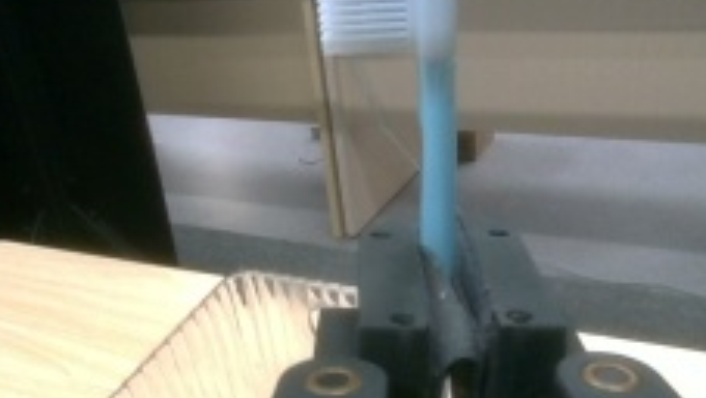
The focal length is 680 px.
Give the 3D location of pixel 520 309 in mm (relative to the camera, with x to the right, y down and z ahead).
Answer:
(20, 13, 80)

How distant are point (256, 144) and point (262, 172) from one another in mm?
295

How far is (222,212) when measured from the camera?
2.07 meters

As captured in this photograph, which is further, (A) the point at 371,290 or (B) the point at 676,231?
(B) the point at 676,231

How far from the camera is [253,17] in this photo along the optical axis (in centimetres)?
166.4

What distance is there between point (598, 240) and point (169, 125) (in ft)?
6.30

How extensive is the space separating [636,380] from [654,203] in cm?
187.6

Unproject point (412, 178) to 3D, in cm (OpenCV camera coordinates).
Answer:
(18.6, -6.1, 210.1)

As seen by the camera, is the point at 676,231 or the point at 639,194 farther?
the point at 639,194

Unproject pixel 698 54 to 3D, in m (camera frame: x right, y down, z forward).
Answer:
(0.648, -0.270, 1.254)

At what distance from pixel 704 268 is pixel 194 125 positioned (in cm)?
207.0

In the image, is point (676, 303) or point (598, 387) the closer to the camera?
point (598, 387)

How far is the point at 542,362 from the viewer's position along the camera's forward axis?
0.252 ft

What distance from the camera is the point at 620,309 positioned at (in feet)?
4.58

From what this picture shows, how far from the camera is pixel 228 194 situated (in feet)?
7.19

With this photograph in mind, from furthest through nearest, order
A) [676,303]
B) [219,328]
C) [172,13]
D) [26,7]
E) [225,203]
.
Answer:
[225,203]
[172,13]
[676,303]
[26,7]
[219,328]

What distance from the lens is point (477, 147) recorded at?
2207mm

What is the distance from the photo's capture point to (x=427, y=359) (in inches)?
3.06

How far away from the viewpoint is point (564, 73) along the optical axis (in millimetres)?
1394

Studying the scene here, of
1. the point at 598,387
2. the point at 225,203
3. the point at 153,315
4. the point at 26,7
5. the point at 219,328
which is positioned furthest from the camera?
the point at 225,203

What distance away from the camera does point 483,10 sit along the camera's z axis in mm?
1416

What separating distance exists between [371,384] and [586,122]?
1.45 meters

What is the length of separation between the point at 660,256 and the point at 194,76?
49.80 inches
